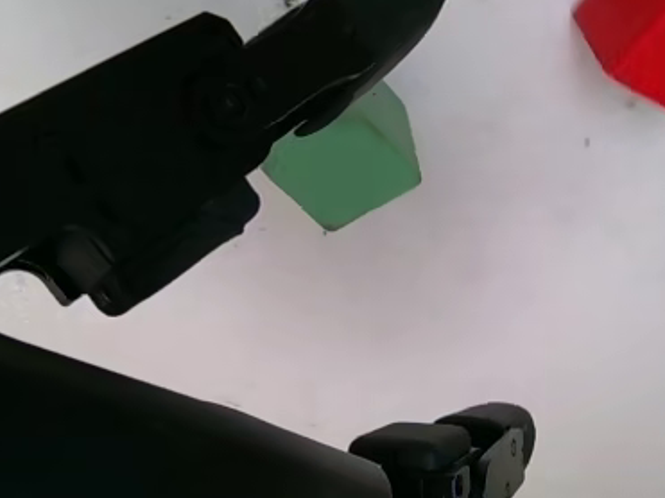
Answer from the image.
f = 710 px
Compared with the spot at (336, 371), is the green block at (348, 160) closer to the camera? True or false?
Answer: true
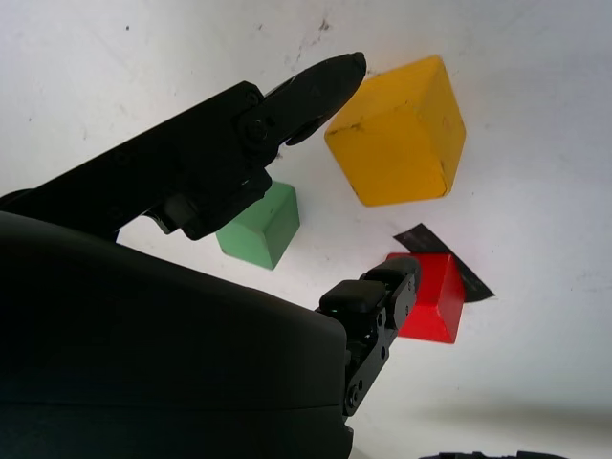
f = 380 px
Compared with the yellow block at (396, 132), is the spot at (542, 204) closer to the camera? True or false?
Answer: false
